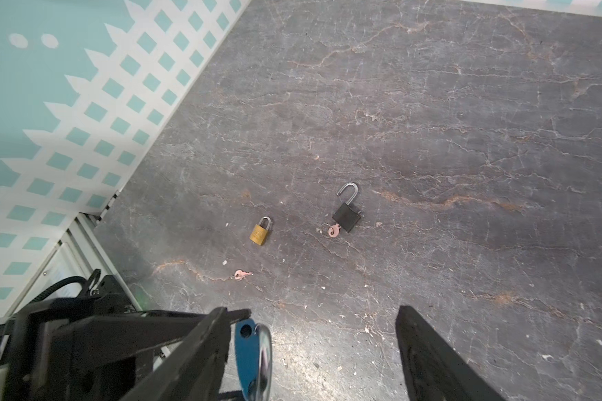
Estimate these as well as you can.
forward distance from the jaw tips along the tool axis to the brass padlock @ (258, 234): 238 millimeters
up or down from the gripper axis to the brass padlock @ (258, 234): down
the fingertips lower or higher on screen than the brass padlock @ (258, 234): lower
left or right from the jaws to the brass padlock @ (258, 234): left
